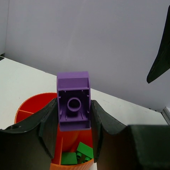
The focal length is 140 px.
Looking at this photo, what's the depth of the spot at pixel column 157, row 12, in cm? 47.1 cm
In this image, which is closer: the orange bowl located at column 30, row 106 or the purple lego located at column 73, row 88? The purple lego
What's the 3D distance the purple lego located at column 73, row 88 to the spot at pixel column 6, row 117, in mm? 249 mm
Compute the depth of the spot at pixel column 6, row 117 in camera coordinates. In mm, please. 301 mm
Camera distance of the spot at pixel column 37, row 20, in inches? 19.5 in
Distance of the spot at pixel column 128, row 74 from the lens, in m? 0.575 m
